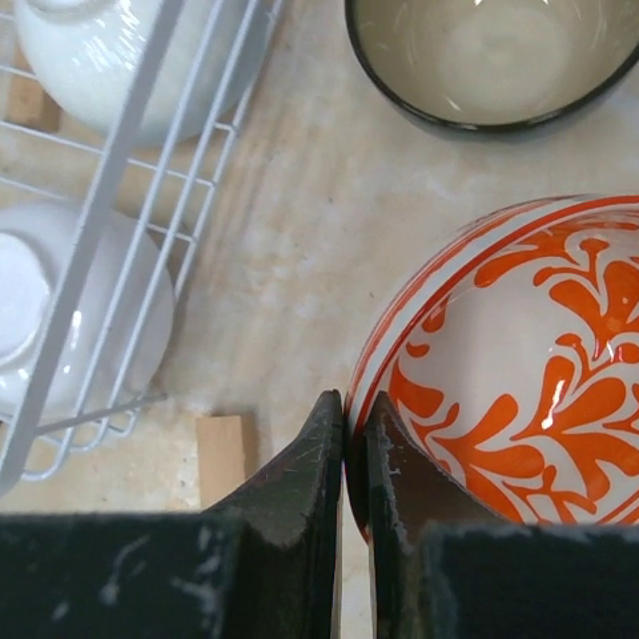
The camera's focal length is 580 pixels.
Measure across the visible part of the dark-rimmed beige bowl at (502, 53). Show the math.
Actual size ≈ 9.9 cm
Edges: (362, 66), (630, 66)
Size in the image = 630 − 362 = 268 px
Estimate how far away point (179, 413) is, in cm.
30.2
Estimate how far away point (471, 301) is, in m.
0.158
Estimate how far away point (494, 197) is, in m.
0.277
